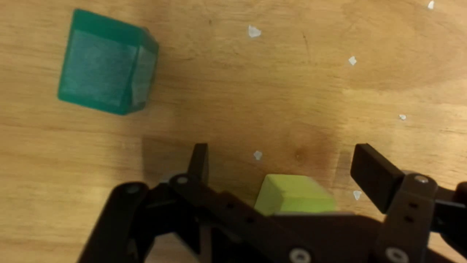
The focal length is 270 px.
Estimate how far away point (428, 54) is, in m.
0.173
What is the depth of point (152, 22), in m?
0.150
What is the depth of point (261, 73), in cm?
16.2
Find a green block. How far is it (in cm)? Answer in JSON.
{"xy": [104, 65], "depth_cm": 11.4}
